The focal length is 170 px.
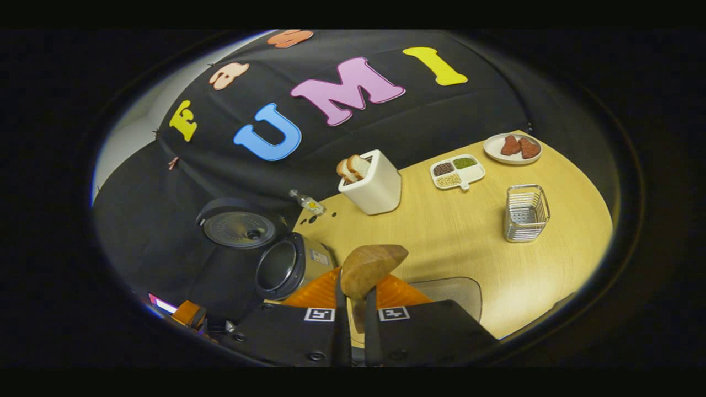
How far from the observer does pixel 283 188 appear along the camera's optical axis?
822 mm

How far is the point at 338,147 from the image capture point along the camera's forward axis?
0.64 metres

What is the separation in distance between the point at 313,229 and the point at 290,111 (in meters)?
0.57

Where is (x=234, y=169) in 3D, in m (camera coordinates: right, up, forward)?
(-0.626, 0.251, 0.669)

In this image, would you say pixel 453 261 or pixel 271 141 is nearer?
pixel 453 261

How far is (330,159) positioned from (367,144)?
178mm

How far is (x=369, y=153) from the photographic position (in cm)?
53.0

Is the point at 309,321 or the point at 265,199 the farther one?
the point at 265,199

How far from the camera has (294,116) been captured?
0.51 m

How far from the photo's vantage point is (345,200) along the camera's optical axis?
0.70m

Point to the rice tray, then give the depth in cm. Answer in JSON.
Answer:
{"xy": [466, 286], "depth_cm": 21.9}

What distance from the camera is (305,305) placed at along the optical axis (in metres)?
0.08

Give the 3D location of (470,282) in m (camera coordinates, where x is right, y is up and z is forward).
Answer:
(0.220, -0.151, 0.219)

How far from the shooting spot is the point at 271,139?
0.59 metres

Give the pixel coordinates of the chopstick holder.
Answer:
(525,214)

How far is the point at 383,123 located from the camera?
0.53m

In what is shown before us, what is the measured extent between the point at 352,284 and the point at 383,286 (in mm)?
24

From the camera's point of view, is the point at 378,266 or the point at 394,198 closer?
the point at 378,266

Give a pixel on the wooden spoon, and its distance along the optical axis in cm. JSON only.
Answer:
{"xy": [369, 267], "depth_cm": 10.1}

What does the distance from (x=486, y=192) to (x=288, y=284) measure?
532 millimetres
